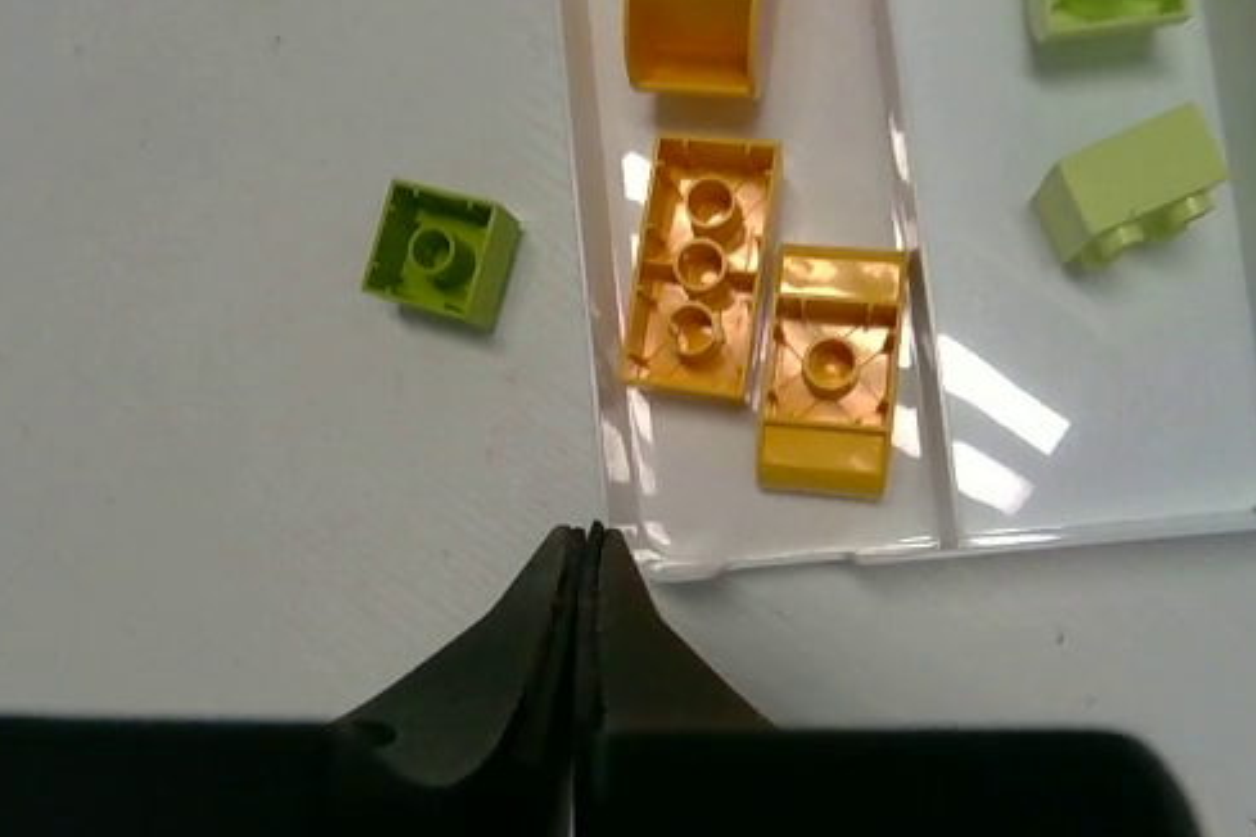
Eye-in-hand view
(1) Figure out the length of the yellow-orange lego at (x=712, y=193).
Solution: 64 millimetres
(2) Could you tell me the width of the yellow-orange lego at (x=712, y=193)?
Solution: 31 millimetres
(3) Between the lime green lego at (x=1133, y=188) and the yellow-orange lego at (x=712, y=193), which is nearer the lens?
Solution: the lime green lego
